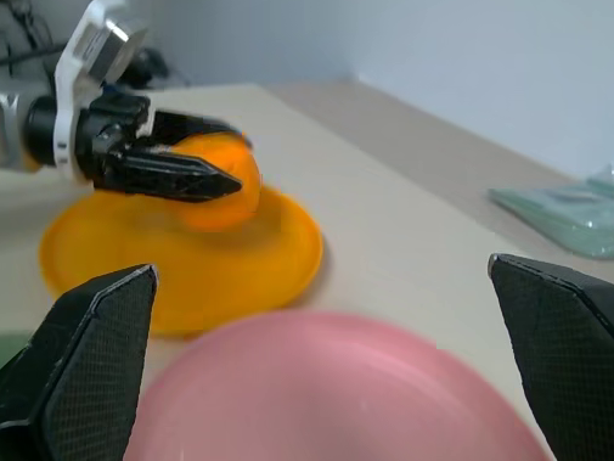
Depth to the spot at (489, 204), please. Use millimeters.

The depth is 480 millimeters.

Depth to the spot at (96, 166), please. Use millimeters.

The depth is 294 millimeters.

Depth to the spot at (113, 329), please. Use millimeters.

The depth is 74 millimeters.

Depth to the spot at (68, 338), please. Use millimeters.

The depth is 64 millimeters.

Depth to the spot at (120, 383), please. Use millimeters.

The depth is 76 millimeters.

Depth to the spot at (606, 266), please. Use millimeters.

The depth is 403 millimeters.

